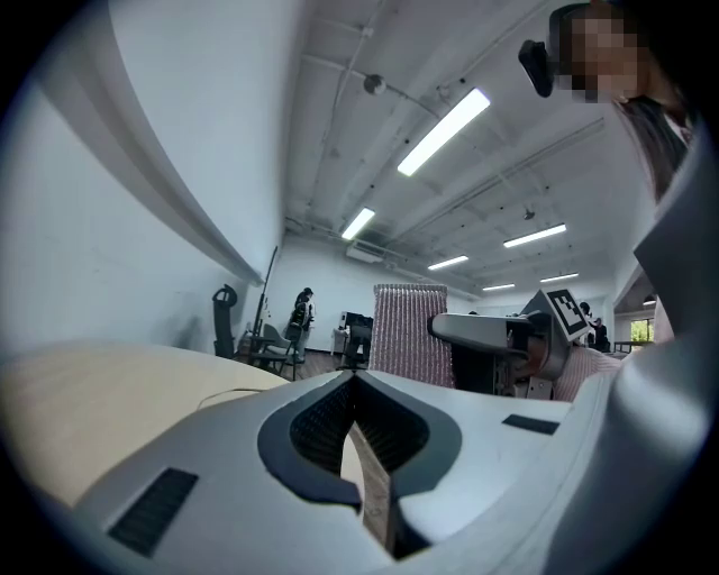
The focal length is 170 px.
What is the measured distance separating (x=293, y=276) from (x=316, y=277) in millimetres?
594

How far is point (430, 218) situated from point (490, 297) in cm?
469.4

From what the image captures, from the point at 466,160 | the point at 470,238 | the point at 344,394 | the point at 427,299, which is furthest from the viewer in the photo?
the point at 470,238

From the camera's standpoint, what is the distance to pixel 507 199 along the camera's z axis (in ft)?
7.997

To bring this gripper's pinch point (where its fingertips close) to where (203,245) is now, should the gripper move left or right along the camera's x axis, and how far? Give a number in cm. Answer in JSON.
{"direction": "left", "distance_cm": 123.2}

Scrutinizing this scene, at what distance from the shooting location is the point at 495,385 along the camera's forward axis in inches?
5.02

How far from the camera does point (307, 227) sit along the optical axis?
4.156m

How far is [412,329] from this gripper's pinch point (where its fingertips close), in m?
0.077

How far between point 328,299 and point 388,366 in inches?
174.68

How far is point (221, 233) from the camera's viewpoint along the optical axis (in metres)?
1.072

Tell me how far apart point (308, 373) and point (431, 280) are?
15.113 ft

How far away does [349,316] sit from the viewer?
4.289 meters

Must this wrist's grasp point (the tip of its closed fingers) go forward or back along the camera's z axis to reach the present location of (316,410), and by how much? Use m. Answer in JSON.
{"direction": "back", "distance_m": 0.043}

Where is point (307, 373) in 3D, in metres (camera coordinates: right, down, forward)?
(-0.893, 1.602, 2.778)

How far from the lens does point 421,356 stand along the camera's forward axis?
15.3 centimetres

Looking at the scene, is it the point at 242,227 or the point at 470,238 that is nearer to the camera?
the point at 242,227

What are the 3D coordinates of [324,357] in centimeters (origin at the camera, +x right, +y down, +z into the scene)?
(-82.9, 185.0, 403.3)

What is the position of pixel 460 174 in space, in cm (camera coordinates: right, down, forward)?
(171.1, -182.9, 227.9)

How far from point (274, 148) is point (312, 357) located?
4039mm

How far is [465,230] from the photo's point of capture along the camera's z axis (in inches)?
146.10

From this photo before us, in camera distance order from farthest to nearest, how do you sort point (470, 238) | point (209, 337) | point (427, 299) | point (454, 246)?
point (454, 246)
point (470, 238)
point (209, 337)
point (427, 299)

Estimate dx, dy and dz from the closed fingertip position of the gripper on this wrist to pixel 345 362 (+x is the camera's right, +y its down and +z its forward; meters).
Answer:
(-0.256, 1.610, 3.315)

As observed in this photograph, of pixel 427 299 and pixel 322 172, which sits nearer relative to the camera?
pixel 427 299

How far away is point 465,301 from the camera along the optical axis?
5834mm

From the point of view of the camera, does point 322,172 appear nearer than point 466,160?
No

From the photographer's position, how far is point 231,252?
60.30 inches

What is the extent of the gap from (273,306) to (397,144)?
420.0cm
